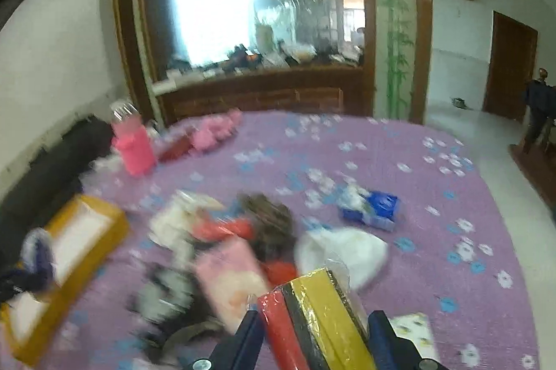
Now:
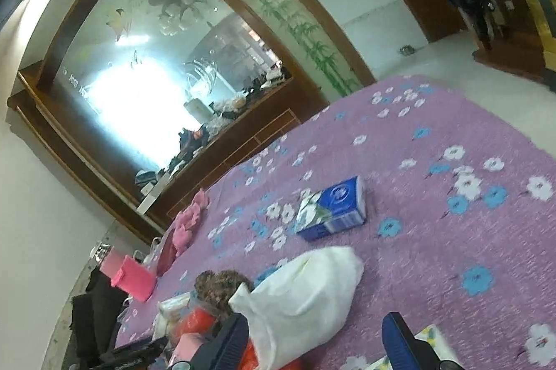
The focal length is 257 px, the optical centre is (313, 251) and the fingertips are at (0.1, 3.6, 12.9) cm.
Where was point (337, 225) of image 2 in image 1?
[373, 221]
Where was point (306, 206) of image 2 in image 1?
[354, 193]
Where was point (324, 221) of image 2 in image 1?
[366, 213]
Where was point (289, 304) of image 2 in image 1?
[339, 258]
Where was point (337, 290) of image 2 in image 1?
[370, 267]
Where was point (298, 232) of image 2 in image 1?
[338, 207]
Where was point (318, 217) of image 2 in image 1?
[364, 208]
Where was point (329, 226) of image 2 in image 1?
[368, 219]
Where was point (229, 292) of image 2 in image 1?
[279, 223]
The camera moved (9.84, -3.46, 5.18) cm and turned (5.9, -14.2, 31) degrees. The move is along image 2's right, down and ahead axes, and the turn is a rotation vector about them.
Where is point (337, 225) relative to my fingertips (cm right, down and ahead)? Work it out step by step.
In image 1: (373, 221)
Lens distortion: small
Without the rotation = (373, 221) rotated by (-5.9, 14.2, -31) degrees = (422, 199)
Shift in x = 422 − 337 = 85 px
Pixels from centre = 422 − 313 = 109 px
Depth = (focal length × move right − pixels from centre × move ahead) ÷ shift = (257 × 9.84 − 109 × 5.18) ÷ 85 = (2528.88 − 564.62) ÷ 85 = 1964.26 ÷ 85 = 23.1 cm
Right of the camera = (x − centre x) × depth ÷ focal length = (337 − 313) × 23.1 ÷ 257 = 2.2 cm
Down from the camera = (y − centre y) × depth ÷ focal length = (225 − 251) × 23.1 ÷ 257 = -2.3 cm
From the fingertips = (right, down, depth) − fingertips = (2.2, -2.3, 23.1) − (0.1, 3.6, 12.9) = (2.1, -5.9, 10.2) cm
Would the fingertips close on that exact spot? no
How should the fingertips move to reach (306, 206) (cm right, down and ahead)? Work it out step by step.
In image 1: (354, 193)
Lens distortion: small
Without the rotation = (354, 193) rotated by (-5.9, 14.2, -31) degrees = (387, 186)
Shift in x = 387 − 306 = 81 px
Pixels from centre = 387 − 313 = 74 px
Depth = (focal length × move right − pixels from centre × move ahead) ÷ shift = (257 × 9.84 − 74 × 5.18) ÷ 81 = (2528.88 − 383.32) ÷ 81 = 2145.56 ÷ 81 = 26.5 cm
Right of the camera = (x − centre x) × depth ÷ focal length = (306 − 313) × 26.5 ÷ 257 = -0.7 cm
Down from the camera = (y − centre y) × depth ÷ focal length = (206 − 251) × 26.5 ÷ 257 = -4.6 cm
From the fingertips = (right, down, depth) − fingertips = (-0.7, -4.6, 26.5) − (0.1, 3.6, 12.9) = (-0.8, -8.2, 13.6) cm
Would the fingertips close on that exact spot? no
